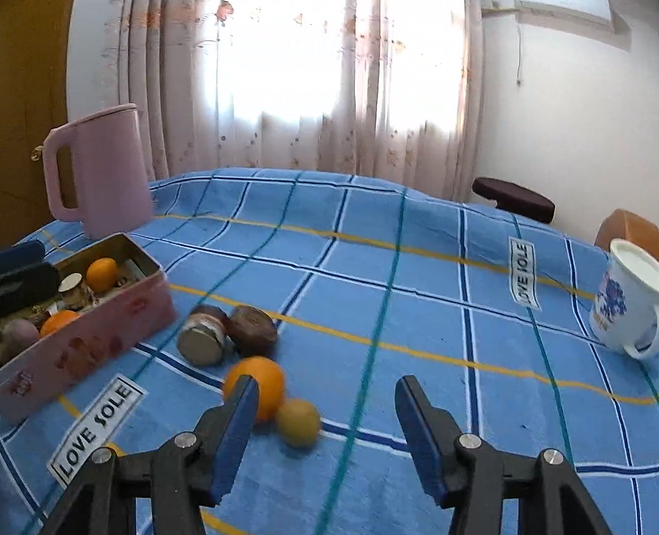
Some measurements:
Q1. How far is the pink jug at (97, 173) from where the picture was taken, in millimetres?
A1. Approx. 353 millimetres

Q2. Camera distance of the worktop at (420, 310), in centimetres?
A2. Approx. 25.4 centimetres

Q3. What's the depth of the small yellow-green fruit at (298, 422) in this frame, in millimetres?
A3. Approx. 140 millimetres

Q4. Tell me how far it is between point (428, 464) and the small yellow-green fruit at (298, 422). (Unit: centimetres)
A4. Approx. 8.8 centimetres

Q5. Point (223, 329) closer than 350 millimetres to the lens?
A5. Yes

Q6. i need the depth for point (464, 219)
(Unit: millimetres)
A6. Approx. 336 millimetres

